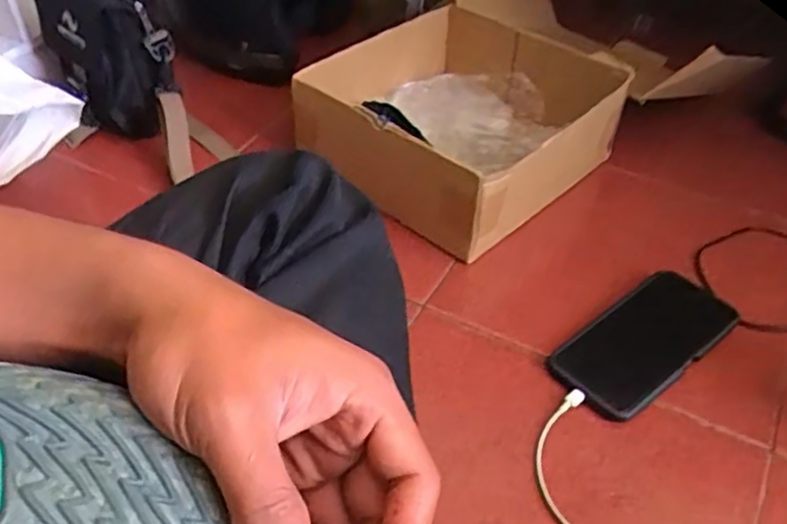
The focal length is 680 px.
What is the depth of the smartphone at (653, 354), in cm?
56.9
